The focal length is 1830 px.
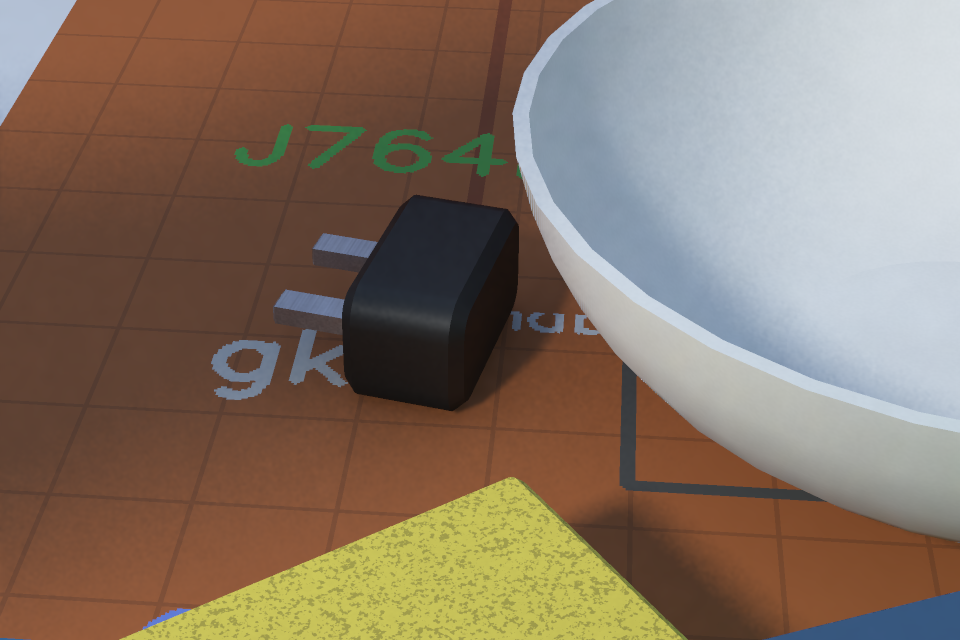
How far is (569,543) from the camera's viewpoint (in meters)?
0.280

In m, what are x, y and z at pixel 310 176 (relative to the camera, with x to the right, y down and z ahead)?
(-0.040, -0.034, 0.430)

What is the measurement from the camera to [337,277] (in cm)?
39.4

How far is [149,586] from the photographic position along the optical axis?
315mm

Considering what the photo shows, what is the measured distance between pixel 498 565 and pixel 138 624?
0.228ft

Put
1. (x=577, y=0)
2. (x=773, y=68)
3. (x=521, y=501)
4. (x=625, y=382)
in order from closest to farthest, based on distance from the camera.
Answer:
(x=521, y=501), (x=625, y=382), (x=773, y=68), (x=577, y=0)

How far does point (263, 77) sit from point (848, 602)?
0.226 meters

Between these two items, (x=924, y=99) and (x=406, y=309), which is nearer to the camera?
(x=406, y=309)

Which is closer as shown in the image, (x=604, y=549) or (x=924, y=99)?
(x=604, y=549)

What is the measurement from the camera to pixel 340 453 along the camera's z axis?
34.5 centimetres

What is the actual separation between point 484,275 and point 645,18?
0.073 metres

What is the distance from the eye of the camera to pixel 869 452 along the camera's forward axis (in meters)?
0.272

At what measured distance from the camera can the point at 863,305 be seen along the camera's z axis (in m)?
0.380

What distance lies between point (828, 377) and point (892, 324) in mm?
24

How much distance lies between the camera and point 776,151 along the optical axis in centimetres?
40.4

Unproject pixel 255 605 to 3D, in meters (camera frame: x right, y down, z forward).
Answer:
(-0.033, 0.042, 0.268)

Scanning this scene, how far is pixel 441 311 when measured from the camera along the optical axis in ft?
1.120

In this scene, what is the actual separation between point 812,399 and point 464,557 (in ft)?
0.188

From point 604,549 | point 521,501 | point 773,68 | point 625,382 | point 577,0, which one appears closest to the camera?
point 521,501

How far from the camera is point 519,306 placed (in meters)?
0.386

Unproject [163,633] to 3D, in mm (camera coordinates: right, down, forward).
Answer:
(-46, 45, 264)

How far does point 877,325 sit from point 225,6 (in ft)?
0.718
